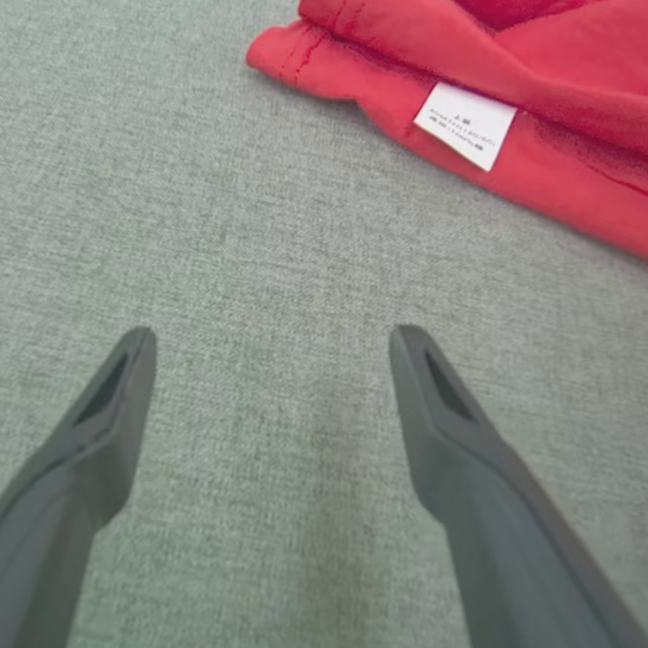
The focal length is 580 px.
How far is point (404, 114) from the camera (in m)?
0.176
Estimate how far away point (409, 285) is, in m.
0.156
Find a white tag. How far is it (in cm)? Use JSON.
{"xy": [464, 116], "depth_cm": 17.4}
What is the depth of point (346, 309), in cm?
14.9
